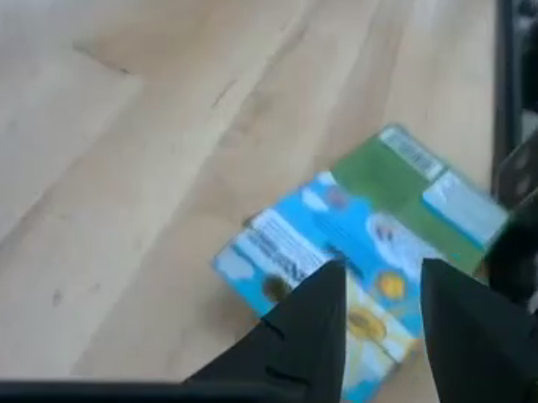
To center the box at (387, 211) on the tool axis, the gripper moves 0.008 metres right and 0.023 metres down.
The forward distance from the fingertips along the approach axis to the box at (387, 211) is 0.094 metres.
